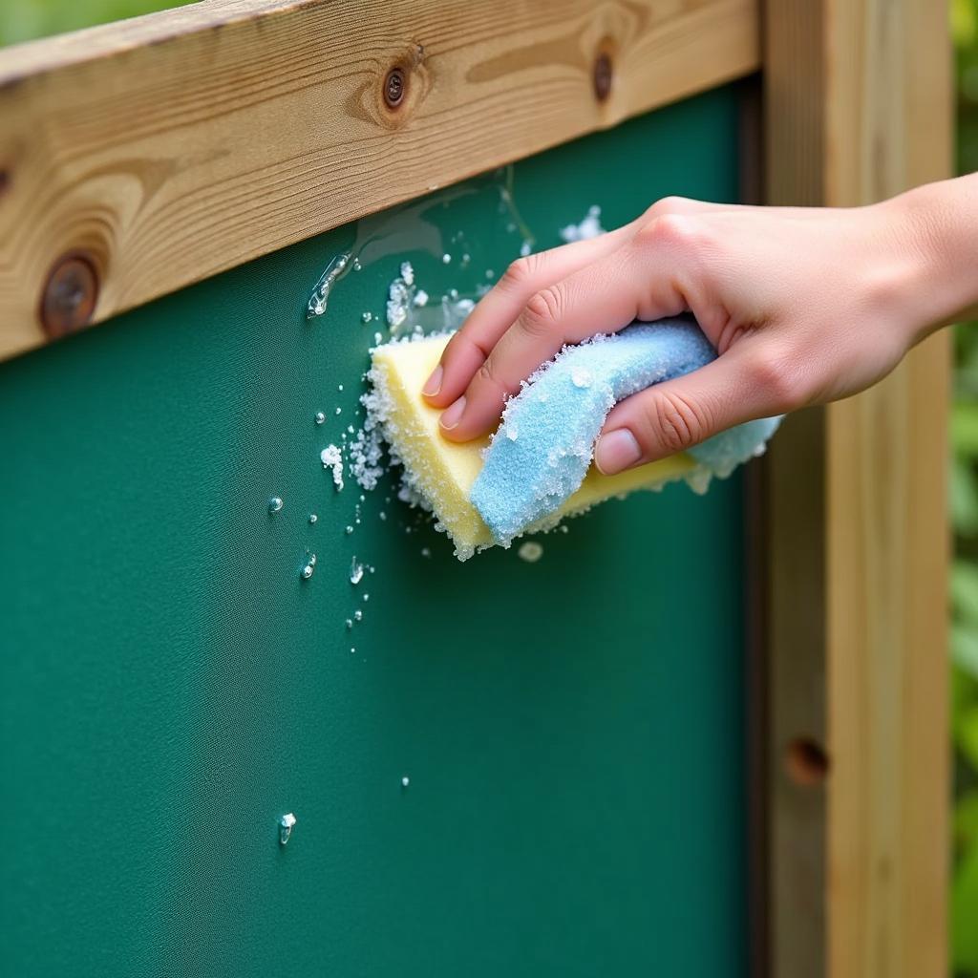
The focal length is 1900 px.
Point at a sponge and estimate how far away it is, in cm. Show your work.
Position in the image: (531, 419)
Opposite edges: (393, 455), (775, 419)
Apparent span = sqrt((775 - 393)**2 + (455 - 419)**2) = 384 px
True span ~ 12.0 cm
Depth = focal length * true span / apparent span = 1900 * 12.0 / 384 = 59.4 cm
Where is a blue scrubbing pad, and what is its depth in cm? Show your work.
Position in the image: (578, 419)
Opposite edges: (473, 487), (713, 355)
Apparent span = sqrt((713 - 473)**2 + (487 - 355)**2) = 274 px
True span ~ 8.5 cm
Depth = focal length * true span / apparent span = 1900 * 8.5 / 274 = 58.9 cm
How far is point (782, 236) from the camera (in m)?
0.616
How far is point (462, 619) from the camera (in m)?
0.660
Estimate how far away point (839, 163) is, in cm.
78.6
